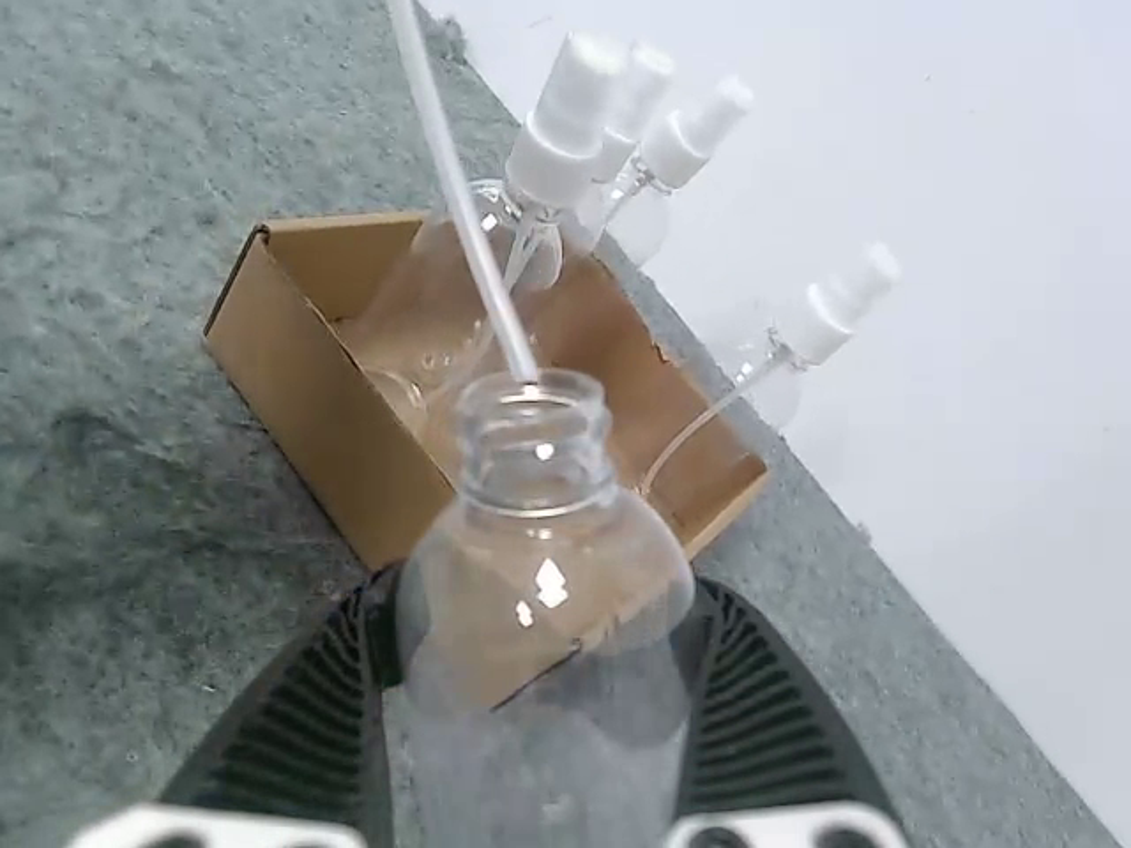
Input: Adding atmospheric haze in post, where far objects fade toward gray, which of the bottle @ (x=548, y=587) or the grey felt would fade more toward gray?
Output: the grey felt
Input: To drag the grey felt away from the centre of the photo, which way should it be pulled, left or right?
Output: left
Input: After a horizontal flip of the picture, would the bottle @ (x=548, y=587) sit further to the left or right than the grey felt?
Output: left
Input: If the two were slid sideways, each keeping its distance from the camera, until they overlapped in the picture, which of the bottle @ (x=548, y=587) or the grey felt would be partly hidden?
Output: the grey felt
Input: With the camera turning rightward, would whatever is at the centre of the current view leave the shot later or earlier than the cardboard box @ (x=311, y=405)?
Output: later
